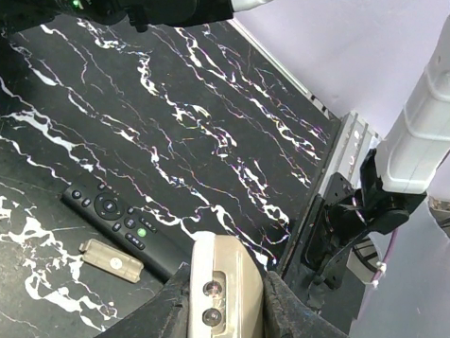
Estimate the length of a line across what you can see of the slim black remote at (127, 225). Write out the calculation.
Actual span ≈ 4.2 cm
Edge pixels: (114, 242), (139, 210)
Span in the image = √((139 - 114)² + (242 - 210)²) = 41 px
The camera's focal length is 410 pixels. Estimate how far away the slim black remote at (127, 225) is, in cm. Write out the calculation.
Depth = focal length · actual span / span in the image = 410 · 4.2 / 41 = 42.0 cm
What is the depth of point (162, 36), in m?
0.56
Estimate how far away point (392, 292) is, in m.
0.63
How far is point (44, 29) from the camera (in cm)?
45.4
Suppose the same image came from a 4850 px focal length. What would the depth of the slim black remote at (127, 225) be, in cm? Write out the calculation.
Depth = focal length · actual span / span in the image = 4850 · 4.2 / 41 = 496.8 cm
